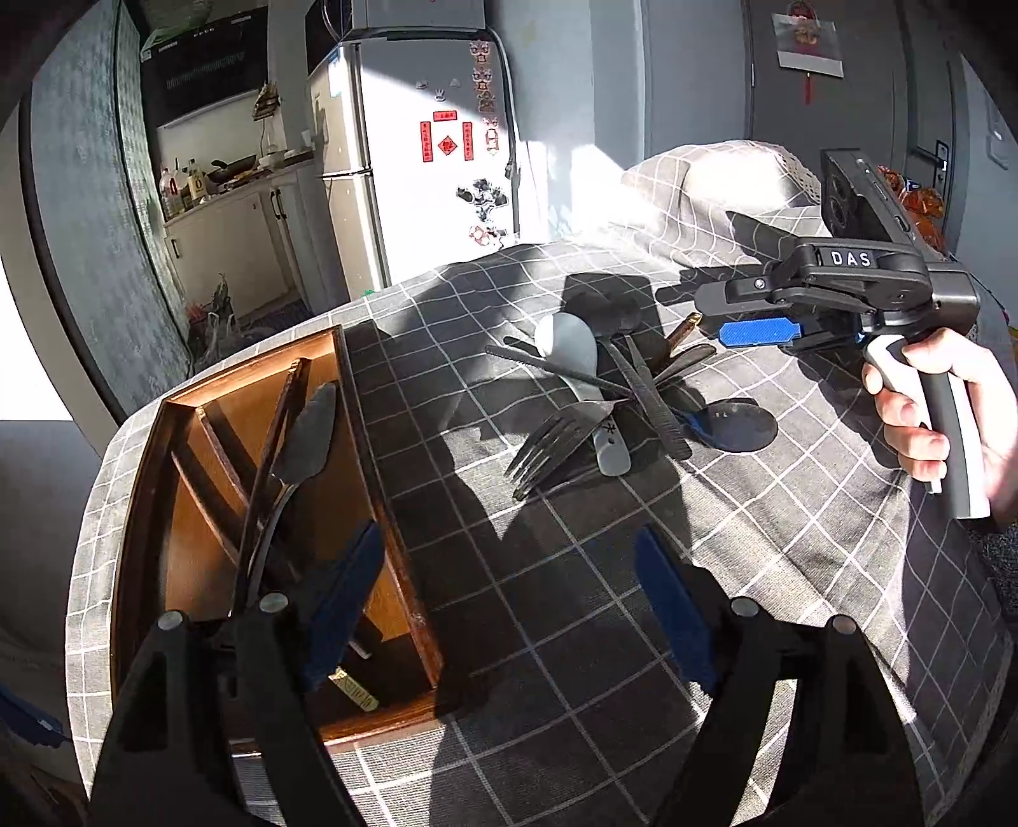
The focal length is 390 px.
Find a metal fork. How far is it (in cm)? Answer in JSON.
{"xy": [571, 426], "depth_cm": 20.8}
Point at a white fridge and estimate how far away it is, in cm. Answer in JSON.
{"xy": [411, 119], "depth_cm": 62.5}
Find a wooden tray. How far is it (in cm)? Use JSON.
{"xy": [207, 440], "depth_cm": 21.9}
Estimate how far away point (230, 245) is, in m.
1.422
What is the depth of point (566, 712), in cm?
11.4
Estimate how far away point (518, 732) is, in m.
0.109
